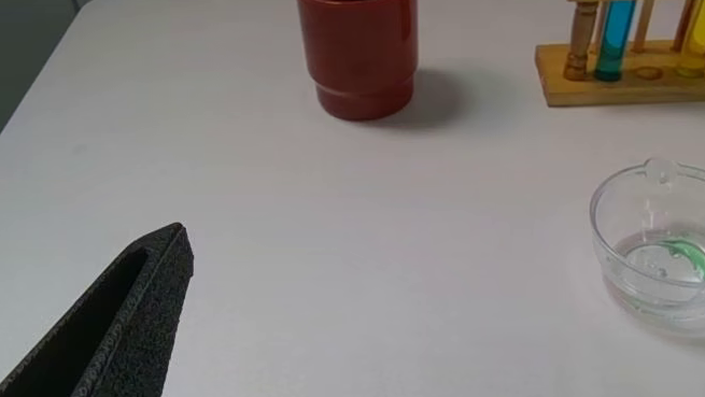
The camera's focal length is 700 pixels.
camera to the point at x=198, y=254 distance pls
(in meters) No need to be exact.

Along the camera's viewing axis, the point at x=198, y=254 is 0.41 m out.

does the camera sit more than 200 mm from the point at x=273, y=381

Yes.

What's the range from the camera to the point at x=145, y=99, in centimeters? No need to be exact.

Relative to the camera, the point at x=145, y=99 sits at a depth of 54 cm.

